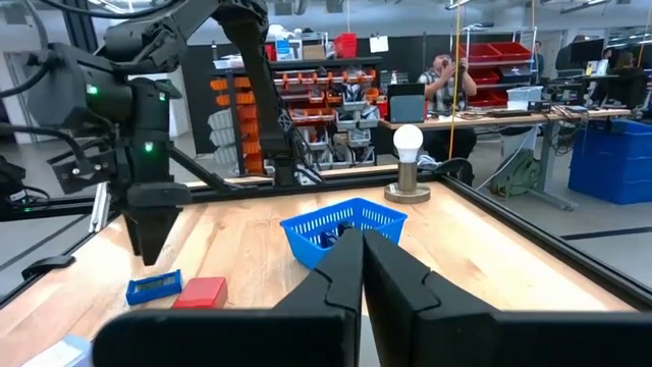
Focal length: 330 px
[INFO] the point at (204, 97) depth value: 364 cm
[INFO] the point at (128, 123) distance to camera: 36 cm
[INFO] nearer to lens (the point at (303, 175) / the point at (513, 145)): The point at (303, 175)
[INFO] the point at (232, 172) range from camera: 270 cm
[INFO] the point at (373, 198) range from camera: 70 cm
